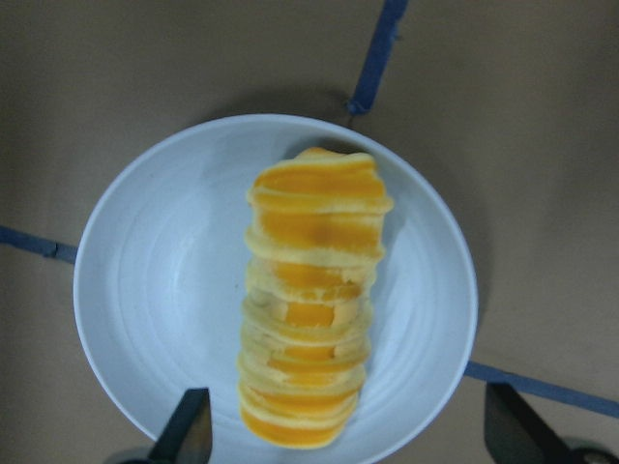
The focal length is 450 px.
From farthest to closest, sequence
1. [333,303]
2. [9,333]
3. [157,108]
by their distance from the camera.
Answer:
1. [9,333]
2. [157,108]
3. [333,303]

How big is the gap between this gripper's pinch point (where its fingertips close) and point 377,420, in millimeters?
104

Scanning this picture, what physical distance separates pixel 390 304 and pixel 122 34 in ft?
0.62

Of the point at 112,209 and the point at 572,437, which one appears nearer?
the point at 112,209

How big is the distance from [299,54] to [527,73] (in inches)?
4.14

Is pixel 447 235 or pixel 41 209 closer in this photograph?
pixel 447 235

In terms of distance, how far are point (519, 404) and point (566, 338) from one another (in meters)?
0.14

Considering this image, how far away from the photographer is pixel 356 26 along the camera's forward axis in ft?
0.66

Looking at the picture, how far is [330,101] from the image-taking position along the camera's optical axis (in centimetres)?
21.2

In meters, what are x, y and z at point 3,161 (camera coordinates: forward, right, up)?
(0.229, -0.161, 0.035)

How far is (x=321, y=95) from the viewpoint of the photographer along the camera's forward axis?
0.695ft

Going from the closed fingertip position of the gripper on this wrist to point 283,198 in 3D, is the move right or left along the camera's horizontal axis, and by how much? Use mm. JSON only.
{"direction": "left", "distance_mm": 24}

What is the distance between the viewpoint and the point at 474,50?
0.664 feet

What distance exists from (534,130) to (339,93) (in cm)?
9.4

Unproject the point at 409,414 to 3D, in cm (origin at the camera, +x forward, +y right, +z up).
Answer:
(24.1, 5.1, -10.0)

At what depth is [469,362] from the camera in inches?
9.93

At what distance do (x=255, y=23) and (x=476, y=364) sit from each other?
21.3 cm

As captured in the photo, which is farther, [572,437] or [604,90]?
[572,437]

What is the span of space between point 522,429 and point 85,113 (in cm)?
22.5

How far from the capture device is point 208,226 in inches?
9.10

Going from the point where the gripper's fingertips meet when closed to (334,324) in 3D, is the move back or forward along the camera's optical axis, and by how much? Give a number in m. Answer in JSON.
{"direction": "forward", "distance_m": 0.039}

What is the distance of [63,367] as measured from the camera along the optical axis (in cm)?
26.5

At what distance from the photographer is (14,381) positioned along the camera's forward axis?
10.61 inches

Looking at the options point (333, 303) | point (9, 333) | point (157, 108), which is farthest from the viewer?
point (9, 333)

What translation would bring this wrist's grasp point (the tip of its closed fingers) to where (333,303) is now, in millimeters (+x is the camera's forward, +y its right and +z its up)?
(33, -3, 28)

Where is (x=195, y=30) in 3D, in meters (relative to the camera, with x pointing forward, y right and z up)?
(0.206, -0.055, 0.092)

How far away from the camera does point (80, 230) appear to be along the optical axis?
0.784ft
